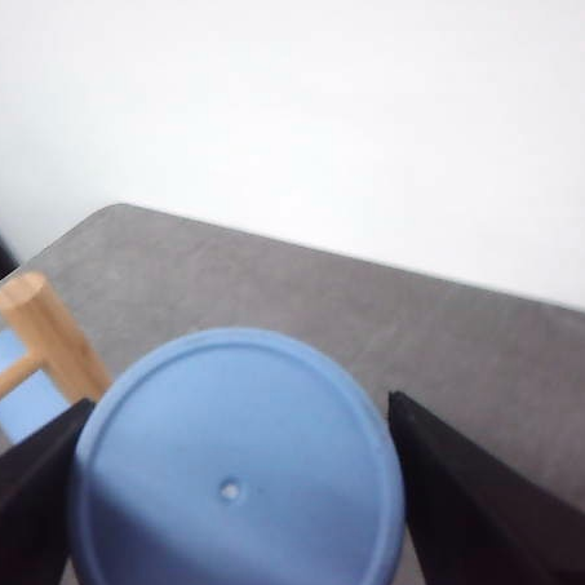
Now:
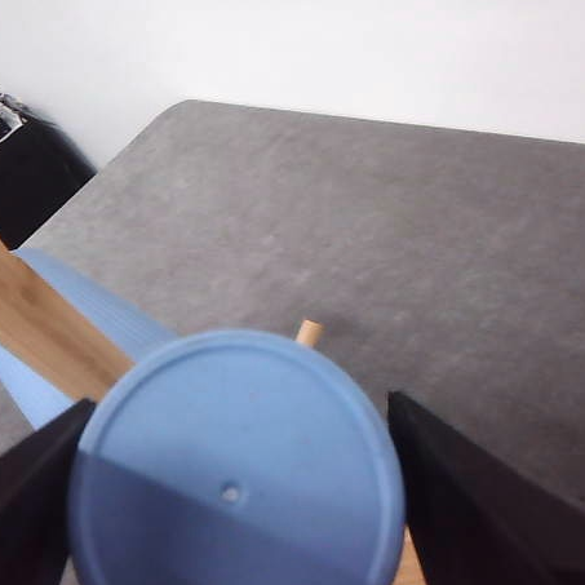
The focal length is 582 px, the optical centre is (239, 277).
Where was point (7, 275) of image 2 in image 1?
[75, 338]
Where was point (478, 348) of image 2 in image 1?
hidden
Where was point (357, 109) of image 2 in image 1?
[269, 229]
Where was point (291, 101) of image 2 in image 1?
[214, 215]
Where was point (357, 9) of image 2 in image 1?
[274, 156]
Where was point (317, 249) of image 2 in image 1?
hidden
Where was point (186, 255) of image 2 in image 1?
[118, 338]
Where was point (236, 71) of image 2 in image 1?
[169, 186]
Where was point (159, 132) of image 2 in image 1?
[93, 228]
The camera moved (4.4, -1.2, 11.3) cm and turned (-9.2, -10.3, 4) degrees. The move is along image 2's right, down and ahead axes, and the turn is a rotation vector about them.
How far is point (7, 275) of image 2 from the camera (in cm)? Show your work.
In image 1: (75, 338)
Lens distortion: small
With the camera's turn undone = (75, 338) rotated by (9.2, 10.3, -4) degrees = (185, 251)
Parallax in x = 185 - 7 = 178 px
Pixels from centre = 185 - 239 = -54 px
Depth = (focal length × move right - pixels from centre × move ahead) / parallax = (582 × 4.4 - (-54) × 11.3) / 178 = (2560.8 - (-610.2)) / 178 = 3171 / 178 = 17.8 cm
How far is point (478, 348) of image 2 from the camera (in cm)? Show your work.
In image 1: hidden, so can't triangulate
Depth ≈ 43.1 cm
